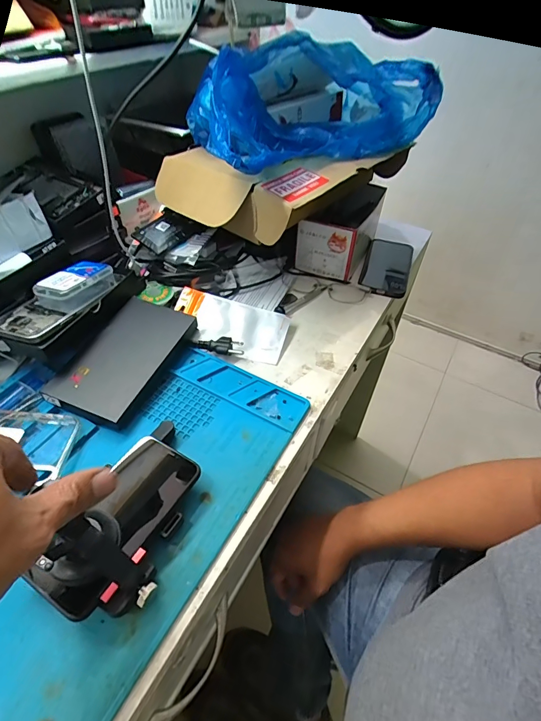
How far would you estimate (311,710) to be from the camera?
2.252 ft

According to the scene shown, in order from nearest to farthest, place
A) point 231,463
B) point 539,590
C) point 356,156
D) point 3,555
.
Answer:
point 3,555, point 539,590, point 231,463, point 356,156

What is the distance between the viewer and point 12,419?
41.9cm

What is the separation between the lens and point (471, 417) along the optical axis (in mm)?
1455

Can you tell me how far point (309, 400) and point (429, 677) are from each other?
0.900ft

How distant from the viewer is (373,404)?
1497 millimetres

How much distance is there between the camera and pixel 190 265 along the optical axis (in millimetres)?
593

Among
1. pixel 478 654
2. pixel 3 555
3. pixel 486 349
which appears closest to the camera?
pixel 3 555

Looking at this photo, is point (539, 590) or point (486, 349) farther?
point (486, 349)

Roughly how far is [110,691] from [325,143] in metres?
0.630

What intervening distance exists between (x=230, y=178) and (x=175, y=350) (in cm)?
24.1

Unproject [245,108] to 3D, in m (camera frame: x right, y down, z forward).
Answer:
(-0.034, -0.348, 0.536)

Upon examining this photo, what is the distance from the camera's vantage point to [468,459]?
1454 millimetres

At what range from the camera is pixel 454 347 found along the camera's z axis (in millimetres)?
1619

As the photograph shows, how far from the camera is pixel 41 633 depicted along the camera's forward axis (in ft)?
0.987

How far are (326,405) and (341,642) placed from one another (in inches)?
12.16

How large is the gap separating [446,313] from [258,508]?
5.008 ft

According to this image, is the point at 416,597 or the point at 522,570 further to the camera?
the point at 416,597

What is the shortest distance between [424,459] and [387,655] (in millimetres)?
1264

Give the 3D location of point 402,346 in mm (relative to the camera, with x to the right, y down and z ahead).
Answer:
(547, -58, 1611)

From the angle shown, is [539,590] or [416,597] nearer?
[539,590]

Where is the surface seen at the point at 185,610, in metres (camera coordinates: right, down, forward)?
(-0.069, 0.203, 0.314)

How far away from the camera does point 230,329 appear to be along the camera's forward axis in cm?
53.5
